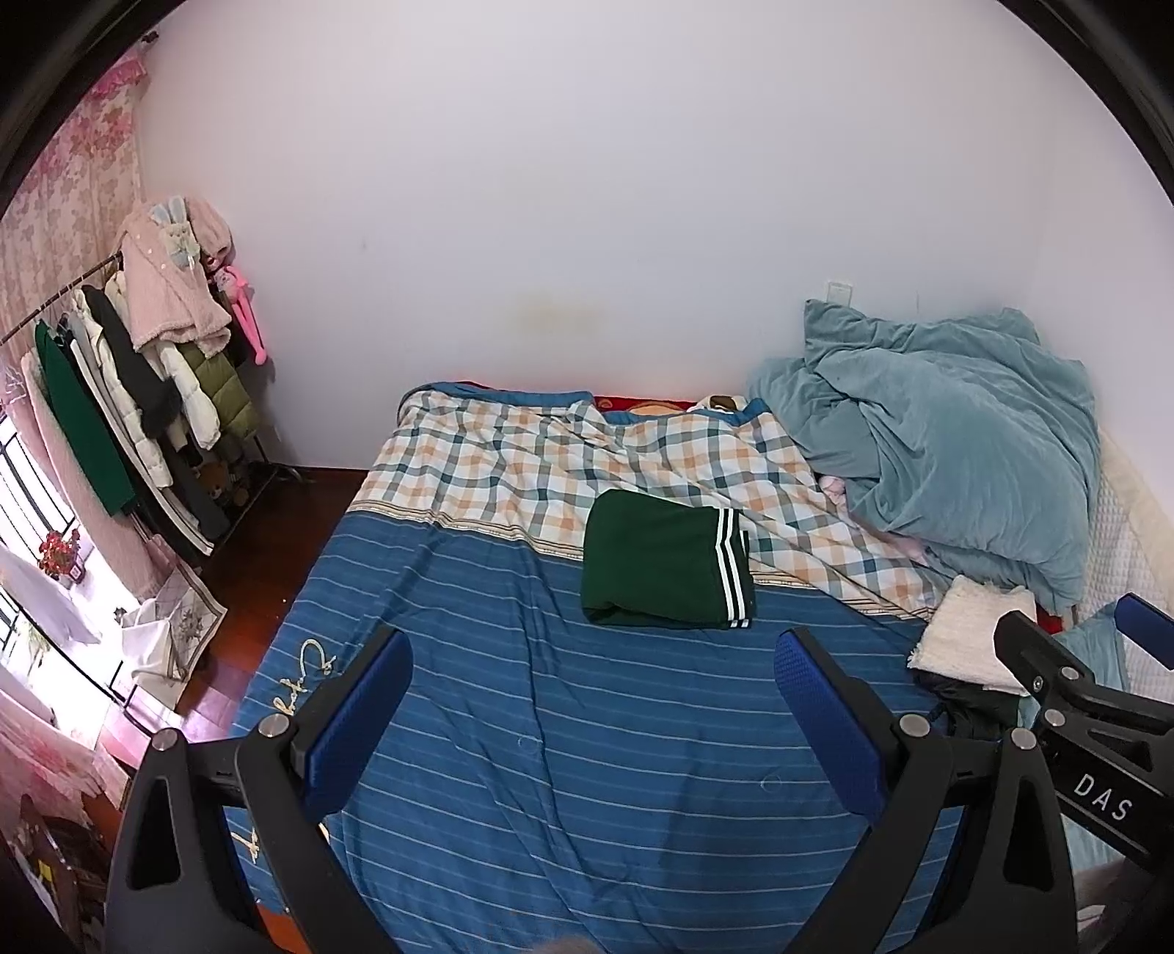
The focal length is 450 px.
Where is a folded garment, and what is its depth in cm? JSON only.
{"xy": [665, 562], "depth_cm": 81.4}
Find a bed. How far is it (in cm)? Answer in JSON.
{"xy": [558, 742], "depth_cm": 61.0}
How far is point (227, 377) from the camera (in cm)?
105.2
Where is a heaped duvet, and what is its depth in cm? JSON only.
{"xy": [947, 456], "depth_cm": 63.9}
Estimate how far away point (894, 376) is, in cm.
77.5
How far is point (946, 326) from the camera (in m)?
0.817
